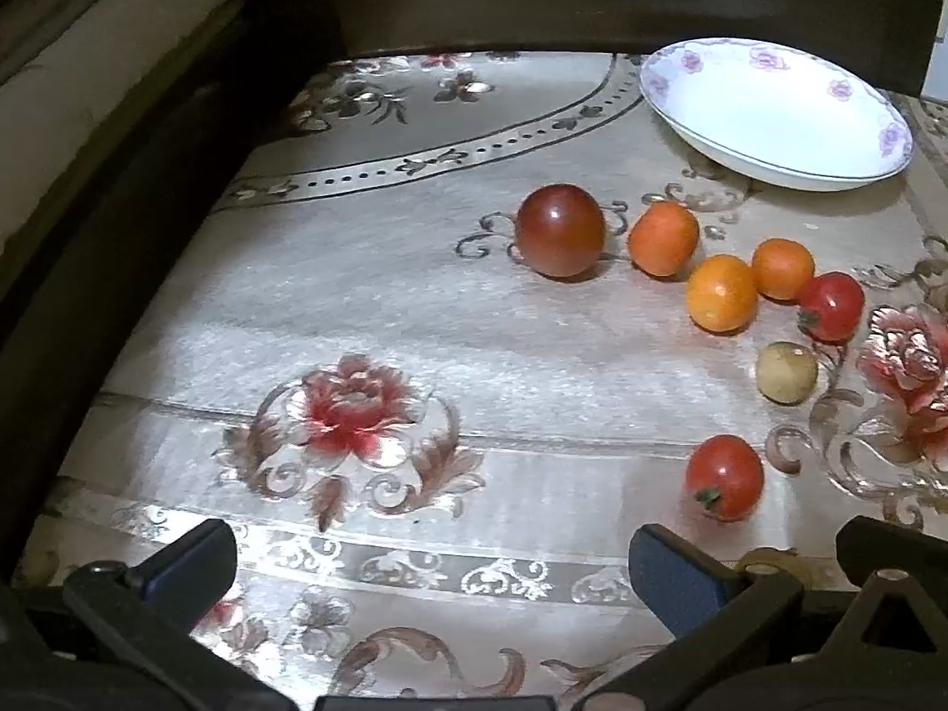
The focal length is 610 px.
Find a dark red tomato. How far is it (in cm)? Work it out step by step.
Position in the image: (560, 229)
Opposite edges: (560, 184), (560, 281)
Size in pixels = 281 − 184 = 97 px
True size ≈ 4.3 cm
Depth = focal length × true size / size in pixels = 610 × 4.3 / 97 = 27.0 cm
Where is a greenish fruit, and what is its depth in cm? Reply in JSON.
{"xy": [786, 373], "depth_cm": 20.1}
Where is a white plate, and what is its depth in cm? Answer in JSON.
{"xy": [775, 117], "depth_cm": 32.3}
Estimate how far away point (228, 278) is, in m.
0.296
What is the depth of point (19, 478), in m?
0.210
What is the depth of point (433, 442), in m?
0.224
